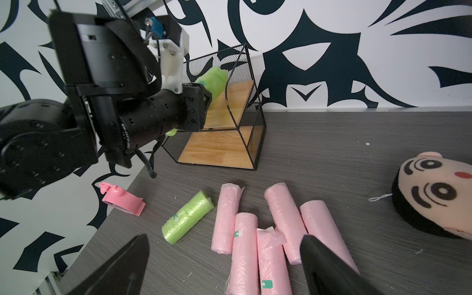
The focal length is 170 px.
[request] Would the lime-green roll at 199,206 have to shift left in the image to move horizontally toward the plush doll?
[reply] no
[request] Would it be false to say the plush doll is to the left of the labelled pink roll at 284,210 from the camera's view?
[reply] yes
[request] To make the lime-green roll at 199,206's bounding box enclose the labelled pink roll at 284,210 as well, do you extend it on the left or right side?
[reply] right
